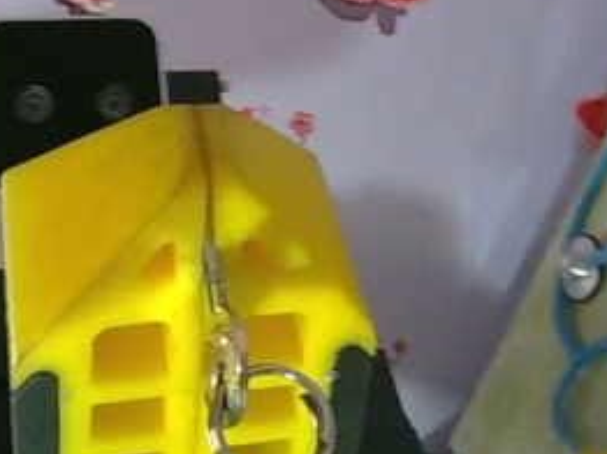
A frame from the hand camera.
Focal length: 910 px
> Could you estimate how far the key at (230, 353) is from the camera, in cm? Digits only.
11.2
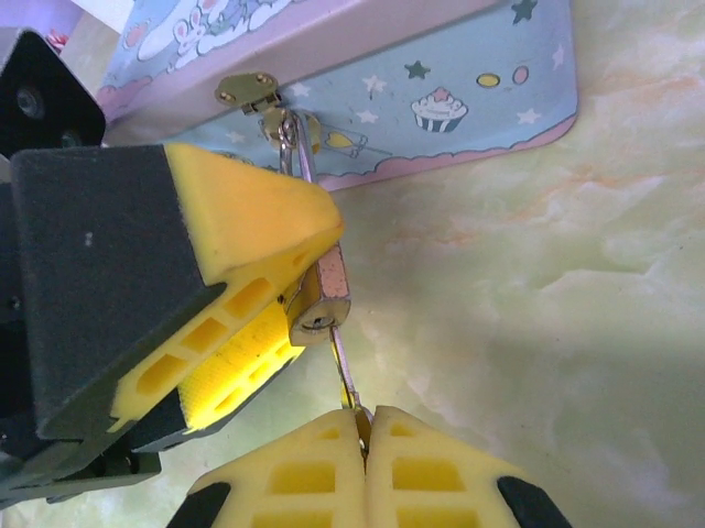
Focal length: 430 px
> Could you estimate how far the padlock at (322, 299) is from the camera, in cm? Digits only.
10.0
